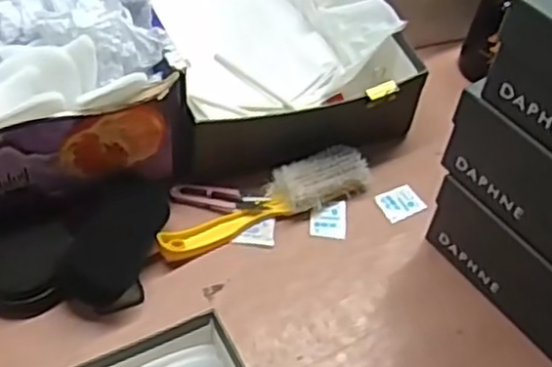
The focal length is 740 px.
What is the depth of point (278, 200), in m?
0.711
